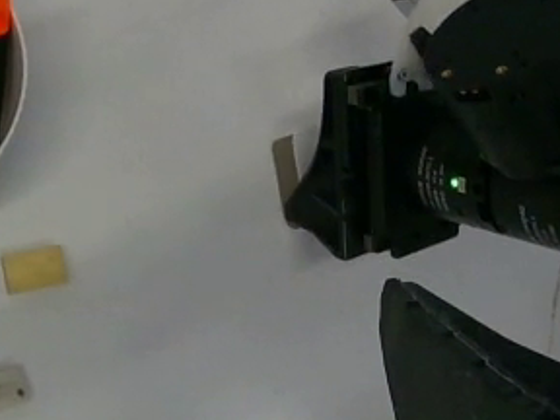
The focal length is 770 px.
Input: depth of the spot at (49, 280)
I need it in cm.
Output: Approximately 41.3cm.
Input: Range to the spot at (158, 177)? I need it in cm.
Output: Approximately 46.1cm.
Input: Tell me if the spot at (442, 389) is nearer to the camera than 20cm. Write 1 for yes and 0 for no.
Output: 1
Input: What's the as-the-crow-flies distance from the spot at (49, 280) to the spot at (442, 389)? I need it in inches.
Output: Approximately 13.2in.
